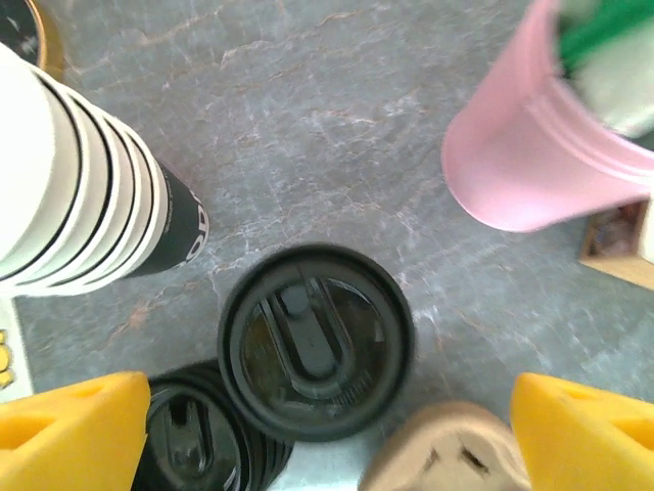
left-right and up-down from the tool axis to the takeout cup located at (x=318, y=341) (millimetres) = 6 left, 36 down
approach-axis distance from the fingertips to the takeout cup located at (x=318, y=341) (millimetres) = 62
